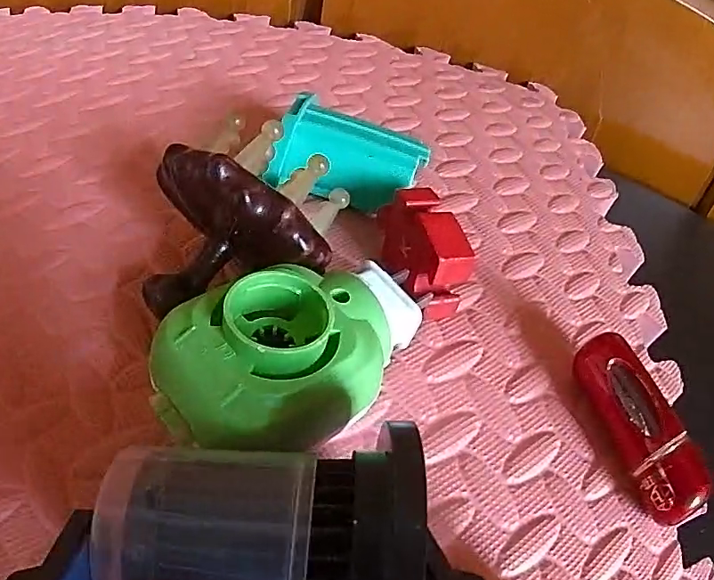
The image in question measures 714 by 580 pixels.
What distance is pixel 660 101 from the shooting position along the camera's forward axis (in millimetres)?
396

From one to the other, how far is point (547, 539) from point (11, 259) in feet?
0.709

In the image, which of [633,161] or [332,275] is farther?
[633,161]

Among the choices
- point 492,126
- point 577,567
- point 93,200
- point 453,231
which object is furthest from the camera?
point 492,126

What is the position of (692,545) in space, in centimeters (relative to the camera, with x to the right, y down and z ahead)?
(13.4, 8.8, 16.5)

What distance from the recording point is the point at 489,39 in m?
0.390

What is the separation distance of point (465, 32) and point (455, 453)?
0.339 metres

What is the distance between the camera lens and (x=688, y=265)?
0.326 m

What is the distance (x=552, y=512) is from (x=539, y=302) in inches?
3.69

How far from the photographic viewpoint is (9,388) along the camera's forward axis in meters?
0.145

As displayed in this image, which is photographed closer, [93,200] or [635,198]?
[93,200]

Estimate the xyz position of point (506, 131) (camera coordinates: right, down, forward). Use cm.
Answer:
(9.7, -10.1, 33.0)

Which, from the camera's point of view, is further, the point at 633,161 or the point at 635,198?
the point at 633,161

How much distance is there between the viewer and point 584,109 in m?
0.417

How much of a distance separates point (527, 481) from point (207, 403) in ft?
0.355

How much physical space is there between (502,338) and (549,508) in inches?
2.69

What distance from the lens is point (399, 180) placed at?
21.7 centimetres

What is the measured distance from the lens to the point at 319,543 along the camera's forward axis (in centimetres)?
9.1

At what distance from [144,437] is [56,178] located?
0.139m

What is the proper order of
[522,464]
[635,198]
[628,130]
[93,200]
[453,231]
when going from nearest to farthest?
1. [522,464]
2. [453,231]
3. [93,200]
4. [635,198]
5. [628,130]

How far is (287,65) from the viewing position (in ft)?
1.082

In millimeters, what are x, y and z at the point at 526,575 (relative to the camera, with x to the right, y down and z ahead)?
(55, 82, 144)

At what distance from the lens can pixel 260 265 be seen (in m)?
0.162
